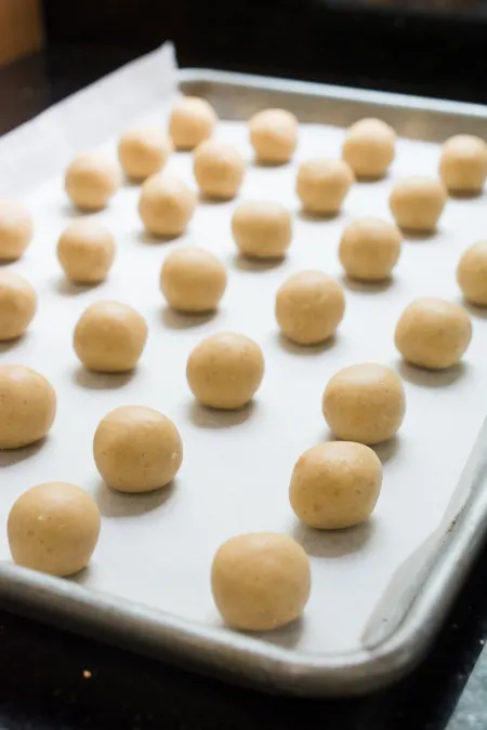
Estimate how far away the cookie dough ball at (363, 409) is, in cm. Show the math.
Edge pixels: (322, 404), (405, 404)
True size ~ 2.9 cm
Size in the image = 405 - 322 = 83 px
Focal length ~ 1410 px
Distance = focal length * true size / size in the image = 1410 * 2.9 / 83 = 49.3 cm
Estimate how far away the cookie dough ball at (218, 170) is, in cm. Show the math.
Edge pixels: (218, 141), (218, 201)
True size ~ 2.8 cm
Size in the image = 201 - 141 = 60 px
Distance = focal length * true size / size in the image = 1410 * 2.8 / 60 = 65.8 cm
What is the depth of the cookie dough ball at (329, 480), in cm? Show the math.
Edge pixels: (289, 485), (381, 485)
True size ~ 2.9 cm
Size in the image = 381 - 289 = 92 px
Distance = focal length * true size / size in the image = 1410 * 2.9 / 92 = 44.4 cm
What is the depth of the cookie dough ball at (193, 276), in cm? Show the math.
Edge pixels: (159, 279), (227, 279)
True size ~ 2.7 cm
Size in the image = 227 - 159 = 68 px
Distance = focal length * true size / size in the image = 1410 * 2.7 / 68 = 56.0 cm
